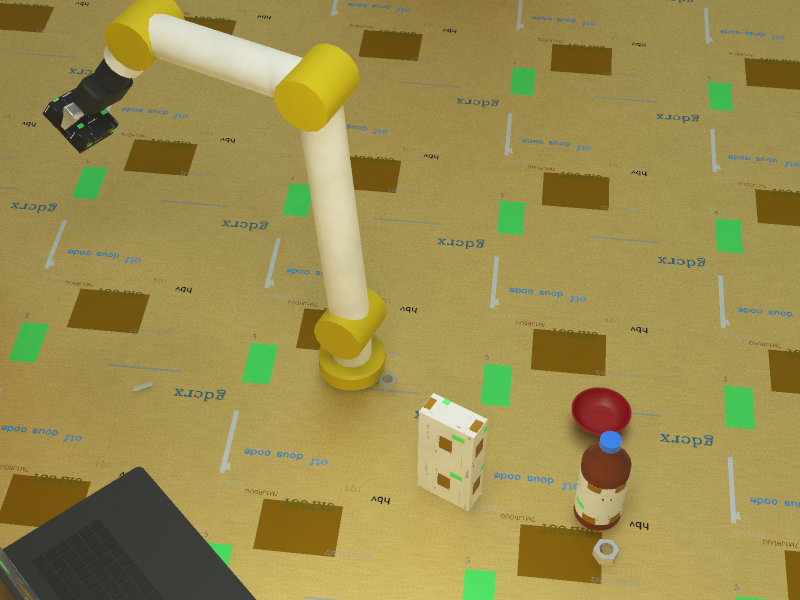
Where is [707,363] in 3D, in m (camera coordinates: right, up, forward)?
(0.497, -0.103, 2.265)

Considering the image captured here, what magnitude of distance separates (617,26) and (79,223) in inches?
45.75

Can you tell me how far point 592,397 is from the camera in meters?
2.20

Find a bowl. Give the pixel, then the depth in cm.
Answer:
(601, 411), 219.4 cm

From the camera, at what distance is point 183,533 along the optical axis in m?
2.03

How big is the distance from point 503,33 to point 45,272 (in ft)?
3.46

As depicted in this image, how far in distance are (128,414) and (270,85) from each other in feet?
2.03

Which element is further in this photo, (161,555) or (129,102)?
(129,102)

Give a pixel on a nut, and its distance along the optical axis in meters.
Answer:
(607, 546), 2.024 meters

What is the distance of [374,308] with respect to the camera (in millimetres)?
2161

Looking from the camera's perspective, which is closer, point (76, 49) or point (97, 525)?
point (97, 525)

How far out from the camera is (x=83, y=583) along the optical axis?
6.479ft

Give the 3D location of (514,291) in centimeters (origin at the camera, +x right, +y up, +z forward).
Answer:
(19.3, 1.4, 236.9)

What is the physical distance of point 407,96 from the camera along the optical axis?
8.894 ft

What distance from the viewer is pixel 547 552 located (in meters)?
2.03

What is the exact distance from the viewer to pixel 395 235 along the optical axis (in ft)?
8.06

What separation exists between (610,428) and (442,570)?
0.36 metres

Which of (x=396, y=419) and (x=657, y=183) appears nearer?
(x=396, y=419)

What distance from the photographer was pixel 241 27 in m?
2.85
